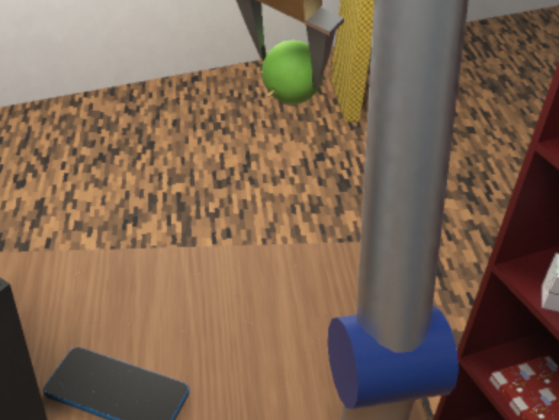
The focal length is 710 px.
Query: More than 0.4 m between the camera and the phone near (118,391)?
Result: Yes.
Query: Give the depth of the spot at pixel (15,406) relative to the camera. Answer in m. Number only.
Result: 0.644
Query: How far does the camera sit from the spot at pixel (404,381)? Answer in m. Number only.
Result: 0.541
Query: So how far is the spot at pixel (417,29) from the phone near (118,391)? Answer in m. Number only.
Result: 0.504
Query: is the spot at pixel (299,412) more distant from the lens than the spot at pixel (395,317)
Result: Yes.
